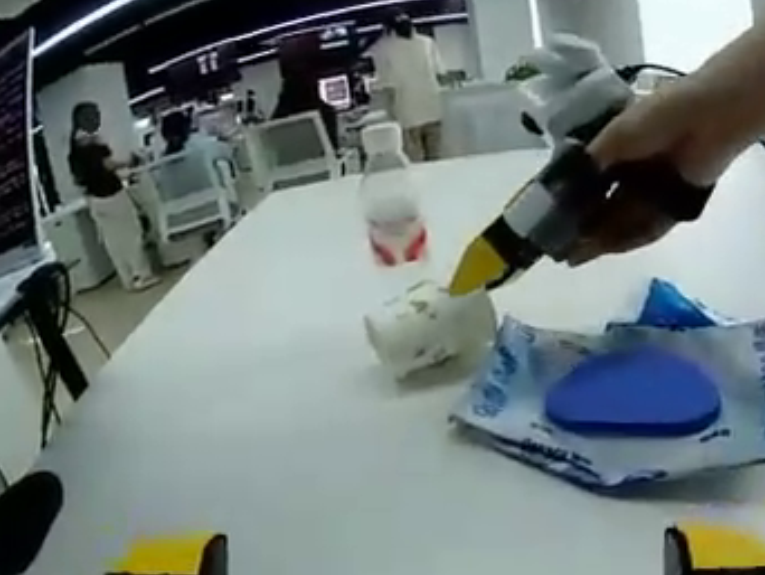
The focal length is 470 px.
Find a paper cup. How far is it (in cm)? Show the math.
Position in the image: (428, 330)
Edges: (369, 340), (496, 312)
Apparent size = √((496 − 369)² + (340 − 312)²) = 130 px
Physical size ≈ 9.3 cm
Depth = focal length × physical size ÷ apparent size = 470 × 9.3 ÷ 130 = 33.6 cm
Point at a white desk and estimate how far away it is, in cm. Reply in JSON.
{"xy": [390, 558], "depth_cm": 22.1}
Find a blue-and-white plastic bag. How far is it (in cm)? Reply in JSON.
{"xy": [748, 406], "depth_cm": 22.2}
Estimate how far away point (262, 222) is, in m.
0.870
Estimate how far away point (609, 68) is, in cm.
26.1
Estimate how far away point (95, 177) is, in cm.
266.1
